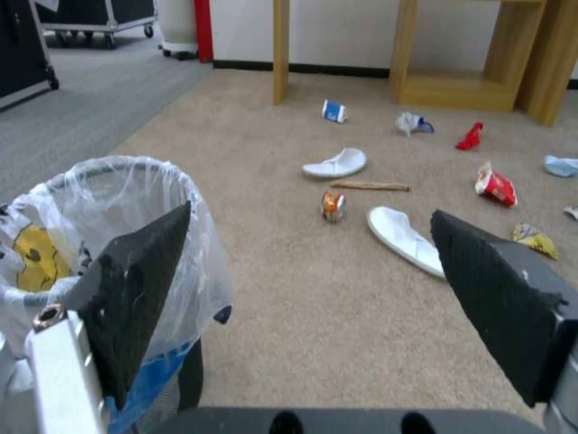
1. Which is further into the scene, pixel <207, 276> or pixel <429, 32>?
pixel <429, 32>
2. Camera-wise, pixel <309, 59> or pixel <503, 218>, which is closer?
pixel <503, 218>
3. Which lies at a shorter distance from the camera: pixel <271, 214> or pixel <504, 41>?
pixel <271, 214>
